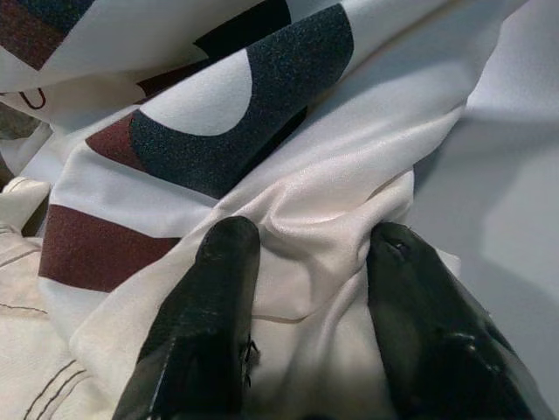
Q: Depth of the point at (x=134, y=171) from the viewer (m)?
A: 0.106 m
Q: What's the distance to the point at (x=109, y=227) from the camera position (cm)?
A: 10.9 cm
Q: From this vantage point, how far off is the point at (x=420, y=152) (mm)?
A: 97 mm
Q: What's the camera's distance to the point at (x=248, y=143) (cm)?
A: 10.4 cm
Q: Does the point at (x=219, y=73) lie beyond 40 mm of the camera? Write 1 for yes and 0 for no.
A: 1
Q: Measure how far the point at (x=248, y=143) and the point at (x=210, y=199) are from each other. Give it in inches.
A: 0.8 in
